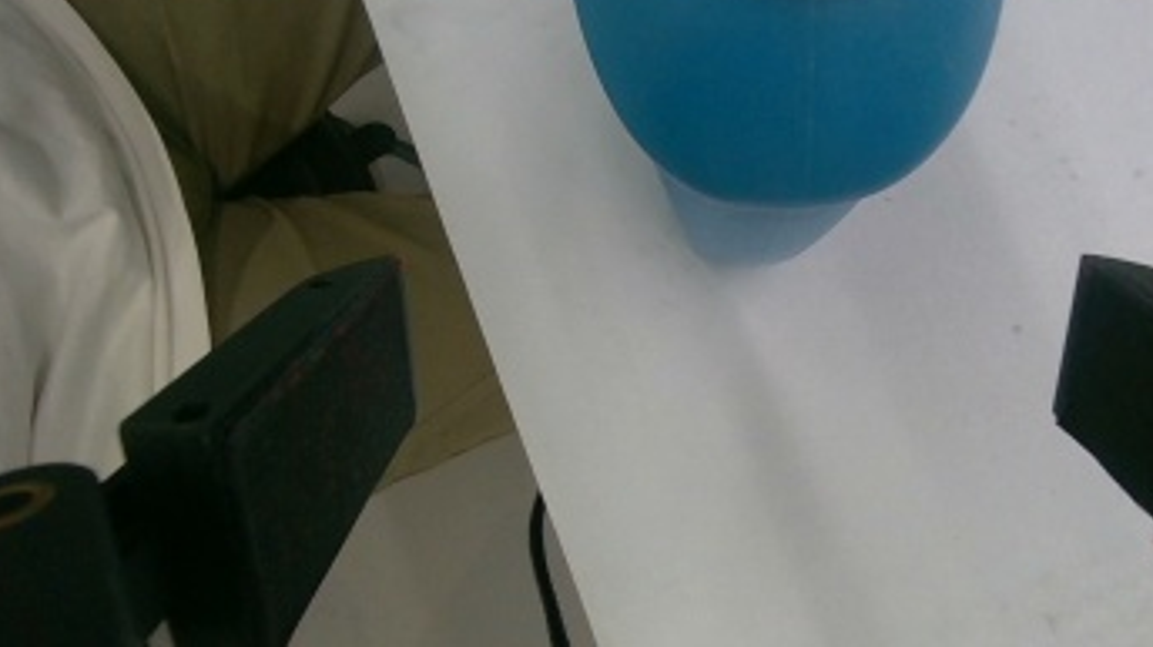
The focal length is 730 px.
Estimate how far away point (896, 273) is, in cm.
24.1
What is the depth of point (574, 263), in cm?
24.8
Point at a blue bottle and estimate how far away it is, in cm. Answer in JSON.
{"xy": [789, 51], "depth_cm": 7.5}
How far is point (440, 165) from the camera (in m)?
0.254
